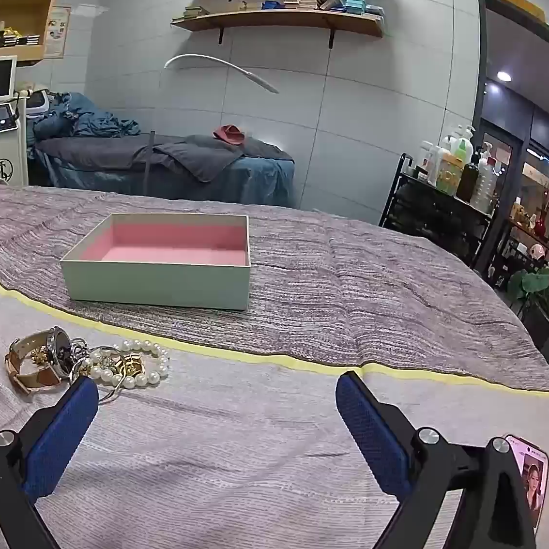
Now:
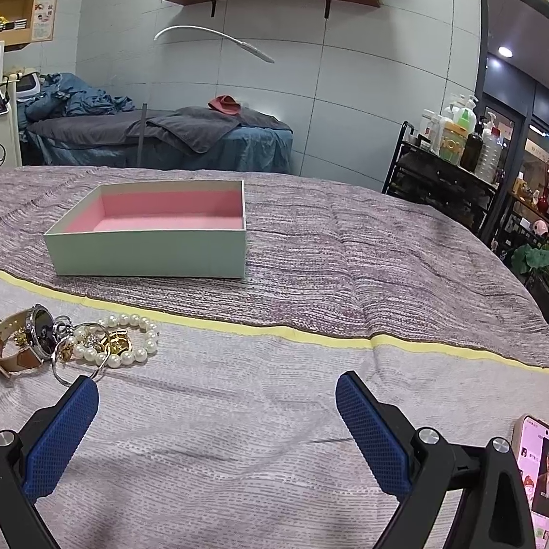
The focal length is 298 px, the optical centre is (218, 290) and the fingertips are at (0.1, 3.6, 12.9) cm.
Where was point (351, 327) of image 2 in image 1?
[344, 356]
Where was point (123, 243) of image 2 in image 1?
[136, 274]
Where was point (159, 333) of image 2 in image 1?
[169, 359]
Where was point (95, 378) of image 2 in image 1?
[111, 397]
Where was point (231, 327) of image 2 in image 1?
[235, 354]
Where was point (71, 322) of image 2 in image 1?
[87, 345]
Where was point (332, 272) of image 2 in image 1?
[328, 305]
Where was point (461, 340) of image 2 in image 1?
[446, 367]
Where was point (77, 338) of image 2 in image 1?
[94, 360]
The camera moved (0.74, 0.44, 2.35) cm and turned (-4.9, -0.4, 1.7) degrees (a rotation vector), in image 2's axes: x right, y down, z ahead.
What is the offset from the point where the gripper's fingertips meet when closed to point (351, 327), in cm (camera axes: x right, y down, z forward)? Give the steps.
In image 1: (344, 356)
Lens distortion: too large to triangulate
Estimated depth ≈ 21.9 cm
Right of the camera ≈ 10.6 cm
Down from the camera ≈ 3.0 cm
From the fingertips = (right, down, depth) - fingertips = (10.6, 3.0, 21.9) - (0.1, 3.6, 12.9) = (10.5, -0.6, 9.0) cm
Between the fingers? no
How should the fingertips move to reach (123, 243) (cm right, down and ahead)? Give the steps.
In image 1: (136, 274)
Lens distortion: too large to triangulate
Estimated depth ≈ 25.2 cm
Right of the camera ≈ -8.4 cm
Down from the camera ≈ -4.2 cm
From the fingertips = (right, down, depth) - fingertips = (-8.4, -4.2, 25.2) - (0.1, 3.6, 12.9) = (-8.5, -7.8, 12.3) cm
Between the fingers? no
